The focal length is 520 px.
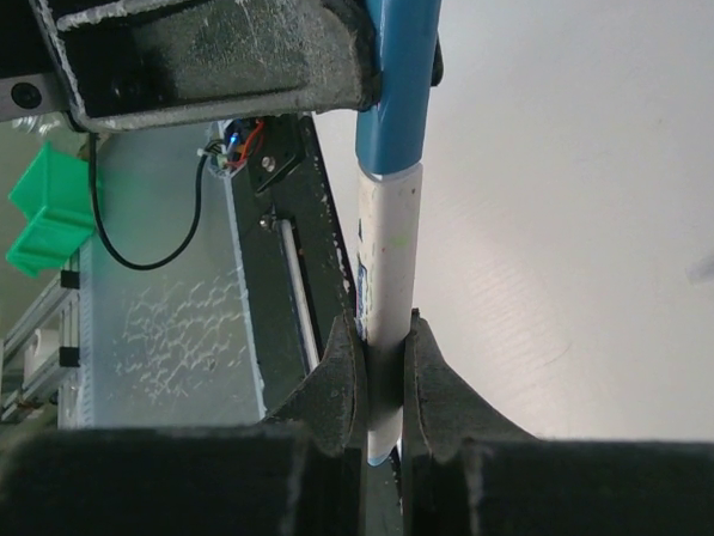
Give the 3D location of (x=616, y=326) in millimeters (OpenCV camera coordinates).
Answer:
(135, 30, 259)

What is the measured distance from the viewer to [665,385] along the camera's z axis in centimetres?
23.8

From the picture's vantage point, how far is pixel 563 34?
31.0cm

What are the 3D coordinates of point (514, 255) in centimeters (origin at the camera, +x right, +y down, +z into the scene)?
(9.6, -0.8, 30.7)

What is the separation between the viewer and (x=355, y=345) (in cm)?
11.7

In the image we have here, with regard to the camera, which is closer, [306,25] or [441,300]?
[306,25]

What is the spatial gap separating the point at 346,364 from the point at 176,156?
0.60 meters

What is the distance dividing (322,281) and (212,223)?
191 mm

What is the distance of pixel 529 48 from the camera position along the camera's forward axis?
12.81 inches

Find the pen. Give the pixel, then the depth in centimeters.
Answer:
[389, 267], 10.6 centimeters

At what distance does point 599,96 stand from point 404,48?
0.25m

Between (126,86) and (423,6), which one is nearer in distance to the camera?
(423,6)

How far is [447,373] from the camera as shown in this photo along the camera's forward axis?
100mm

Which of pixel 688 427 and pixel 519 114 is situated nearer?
pixel 688 427

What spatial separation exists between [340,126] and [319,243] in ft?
0.34

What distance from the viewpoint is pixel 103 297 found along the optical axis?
0.72 metres

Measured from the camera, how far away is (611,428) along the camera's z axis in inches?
9.93

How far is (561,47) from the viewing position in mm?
309
